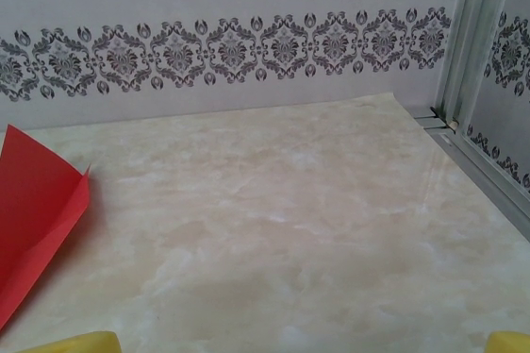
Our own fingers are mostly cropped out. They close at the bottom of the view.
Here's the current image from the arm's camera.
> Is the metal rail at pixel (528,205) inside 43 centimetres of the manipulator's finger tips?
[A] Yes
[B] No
[A]
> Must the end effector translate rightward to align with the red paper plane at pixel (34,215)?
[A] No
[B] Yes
[A]
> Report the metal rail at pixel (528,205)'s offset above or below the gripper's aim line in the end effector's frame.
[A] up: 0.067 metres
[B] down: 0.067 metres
[B]
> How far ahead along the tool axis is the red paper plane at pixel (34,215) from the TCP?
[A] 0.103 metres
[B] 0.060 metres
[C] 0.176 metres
[C]
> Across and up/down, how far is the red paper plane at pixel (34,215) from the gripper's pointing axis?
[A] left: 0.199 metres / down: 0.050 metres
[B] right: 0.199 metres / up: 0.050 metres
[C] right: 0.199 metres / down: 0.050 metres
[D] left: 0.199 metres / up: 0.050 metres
[A]
